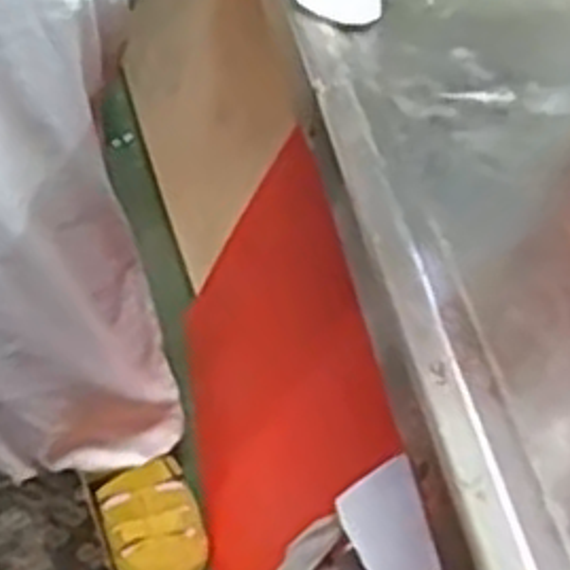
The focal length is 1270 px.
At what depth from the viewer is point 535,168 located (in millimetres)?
686

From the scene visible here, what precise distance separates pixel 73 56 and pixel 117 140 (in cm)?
98.8

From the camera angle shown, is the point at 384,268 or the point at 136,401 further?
the point at 136,401

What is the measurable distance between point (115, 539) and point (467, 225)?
0.736m

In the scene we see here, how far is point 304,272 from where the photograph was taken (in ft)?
4.378

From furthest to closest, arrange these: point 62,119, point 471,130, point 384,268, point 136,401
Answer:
point 136,401 > point 62,119 > point 471,130 > point 384,268

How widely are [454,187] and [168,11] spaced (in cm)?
128.0

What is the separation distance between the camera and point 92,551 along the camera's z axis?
1193mm

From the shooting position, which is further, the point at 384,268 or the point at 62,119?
the point at 62,119

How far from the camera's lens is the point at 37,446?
47.35 inches

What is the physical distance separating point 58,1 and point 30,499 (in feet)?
1.756

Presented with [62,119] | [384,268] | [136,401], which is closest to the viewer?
[384,268]

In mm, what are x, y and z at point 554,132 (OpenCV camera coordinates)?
(150, -85, 721)

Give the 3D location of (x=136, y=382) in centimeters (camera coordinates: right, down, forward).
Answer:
(-14.4, 9.4, 122.5)

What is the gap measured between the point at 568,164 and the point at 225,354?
0.782 metres

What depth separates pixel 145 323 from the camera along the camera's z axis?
3.999 ft

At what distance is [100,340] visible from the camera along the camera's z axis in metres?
1.154

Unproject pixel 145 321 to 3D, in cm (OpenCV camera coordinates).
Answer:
(-13.4, 3.5, 121.6)

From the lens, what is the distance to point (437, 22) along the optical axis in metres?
0.822

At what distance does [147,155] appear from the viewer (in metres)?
1.873

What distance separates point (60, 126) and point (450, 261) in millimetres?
420

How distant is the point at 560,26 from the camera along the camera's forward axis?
2.825 feet

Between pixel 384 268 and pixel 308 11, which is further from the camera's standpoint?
pixel 308 11
